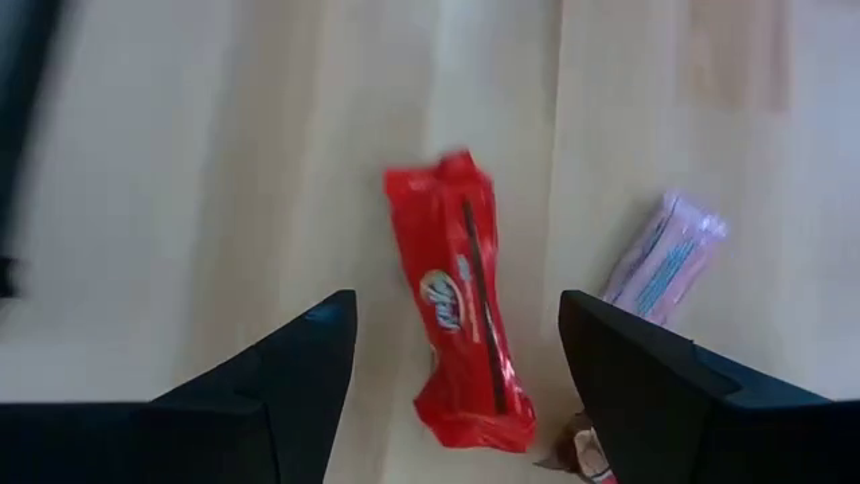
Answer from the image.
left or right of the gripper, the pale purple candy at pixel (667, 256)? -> I'm going with right.
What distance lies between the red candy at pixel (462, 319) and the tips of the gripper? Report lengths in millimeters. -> Looks like 13mm.
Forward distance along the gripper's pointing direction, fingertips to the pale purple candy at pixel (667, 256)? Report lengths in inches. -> About 1.3in, forward only.
